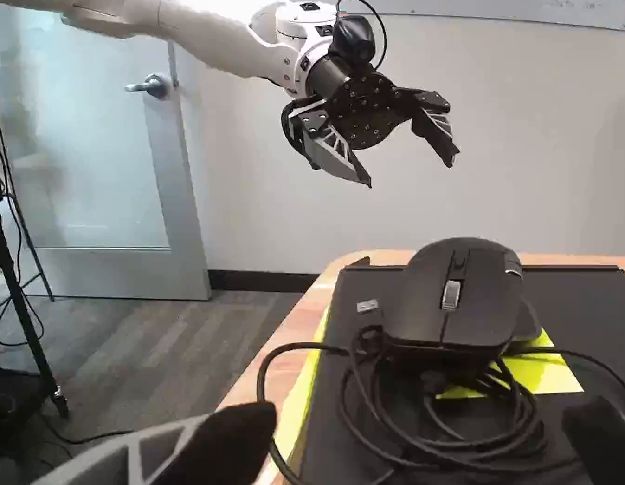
Input: Report the depth value at the spot at 412,367.
Output: The camera is 0.2 m from the spot at 412,367.
Input: the depth at the spot at 57,170?
Output: Roughly 2.3 m.
Input: Between the spot at 550,191 and the spot at 72,277, which is at greater depth?
Output: The spot at 72,277 is the more distant one.
Input: How far is the spot at 331,429 from where the picture was taken?
Output: Approximately 0.2 m.
Input: For this image, determine the depth of the spot at 10,416.
Output: I'd say 1.3 m.
Input: Estimate the camera's range to the spot at 54,441.
Output: I'd say 1.4 m.
